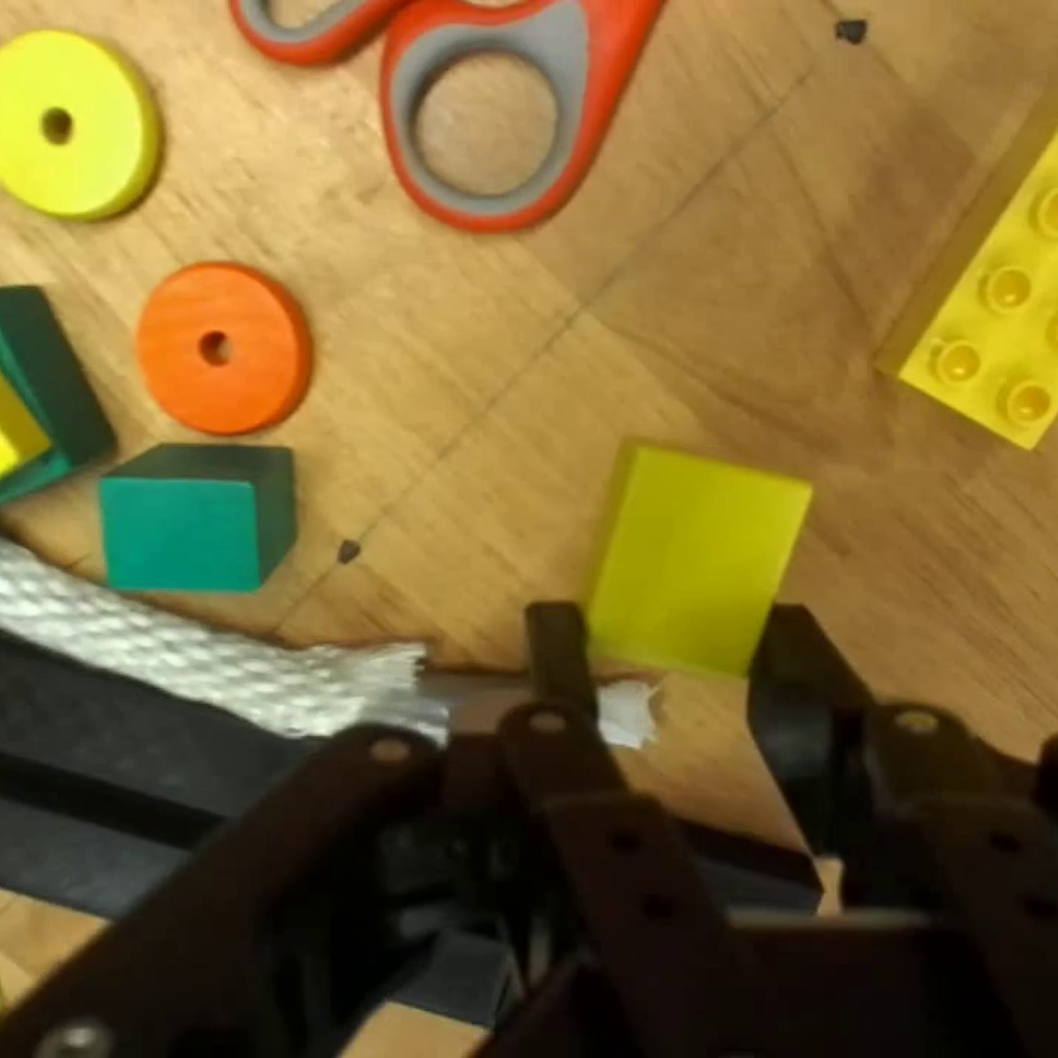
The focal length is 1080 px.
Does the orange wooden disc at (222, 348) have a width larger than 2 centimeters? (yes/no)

yes

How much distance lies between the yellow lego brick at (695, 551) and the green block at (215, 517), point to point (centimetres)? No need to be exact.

Straight line: 10 centimeters.

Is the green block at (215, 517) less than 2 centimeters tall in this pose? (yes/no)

no

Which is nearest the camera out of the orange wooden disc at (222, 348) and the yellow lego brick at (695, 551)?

The yellow lego brick is the nearer one.

